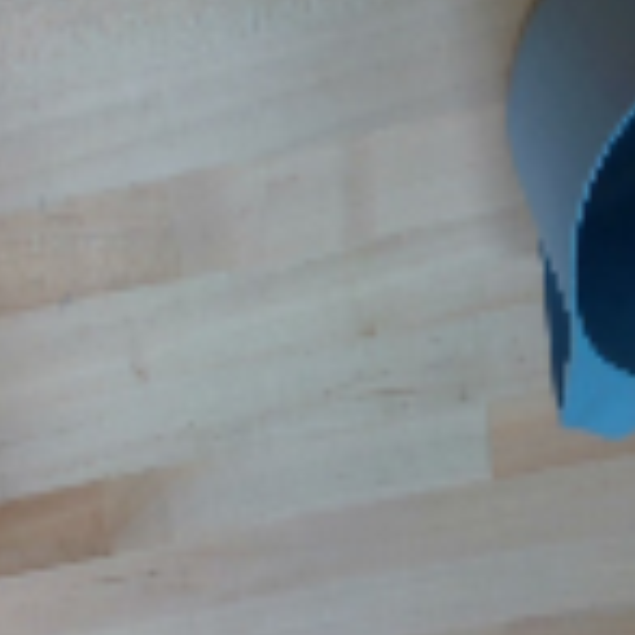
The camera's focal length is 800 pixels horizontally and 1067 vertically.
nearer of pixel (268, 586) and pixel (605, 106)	pixel (605, 106)
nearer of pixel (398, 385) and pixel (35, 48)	pixel (35, 48)
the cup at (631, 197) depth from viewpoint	13.1 inches
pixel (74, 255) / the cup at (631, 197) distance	9.2 inches
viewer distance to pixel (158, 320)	14.0 inches
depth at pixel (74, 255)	13.6 inches
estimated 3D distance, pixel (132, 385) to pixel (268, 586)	4.2 inches
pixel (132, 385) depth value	14.4 inches
